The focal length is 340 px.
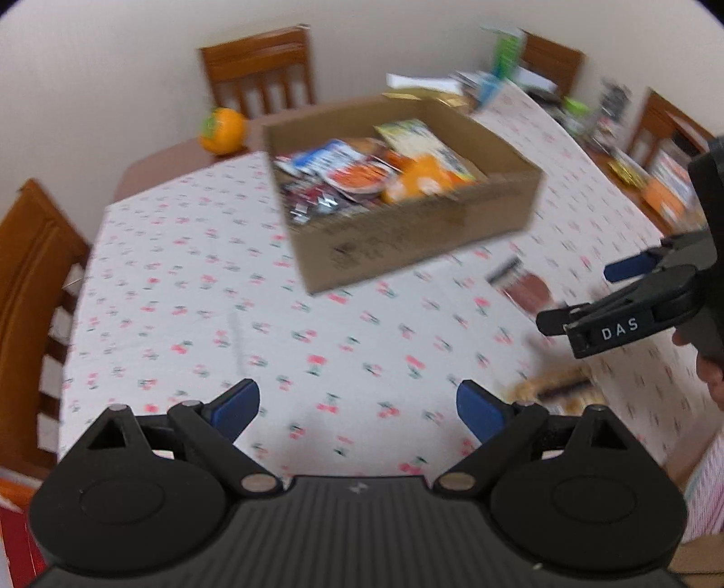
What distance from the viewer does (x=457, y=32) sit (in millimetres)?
1078

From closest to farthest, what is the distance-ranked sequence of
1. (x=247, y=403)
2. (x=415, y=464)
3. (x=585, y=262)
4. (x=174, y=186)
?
(x=247, y=403)
(x=415, y=464)
(x=585, y=262)
(x=174, y=186)

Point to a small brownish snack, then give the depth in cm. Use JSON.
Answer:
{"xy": [556, 384], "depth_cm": 21.3}

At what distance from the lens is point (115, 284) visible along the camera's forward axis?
1.064ft

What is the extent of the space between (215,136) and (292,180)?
0.630ft

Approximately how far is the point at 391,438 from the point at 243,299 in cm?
18.2

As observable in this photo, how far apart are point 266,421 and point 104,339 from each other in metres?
0.209

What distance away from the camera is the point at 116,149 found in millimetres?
979

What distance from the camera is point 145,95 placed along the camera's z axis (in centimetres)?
88.0

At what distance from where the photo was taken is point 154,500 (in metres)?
0.048

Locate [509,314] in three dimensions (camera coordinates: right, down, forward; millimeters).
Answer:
(134, 9, 278)

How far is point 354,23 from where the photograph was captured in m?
0.962

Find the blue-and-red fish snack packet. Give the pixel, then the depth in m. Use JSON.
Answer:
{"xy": [323, 159], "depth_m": 0.358}

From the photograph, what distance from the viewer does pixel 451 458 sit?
8.17 inches

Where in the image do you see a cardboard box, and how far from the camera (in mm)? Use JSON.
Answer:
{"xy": [425, 244], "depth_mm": 298}

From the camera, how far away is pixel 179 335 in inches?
10.97

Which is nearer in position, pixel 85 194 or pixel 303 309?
pixel 303 309

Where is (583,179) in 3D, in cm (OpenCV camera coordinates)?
(35.7, -19.7, 41.9)

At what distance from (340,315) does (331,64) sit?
124.0 cm

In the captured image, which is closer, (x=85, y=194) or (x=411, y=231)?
(x=411, y=231)
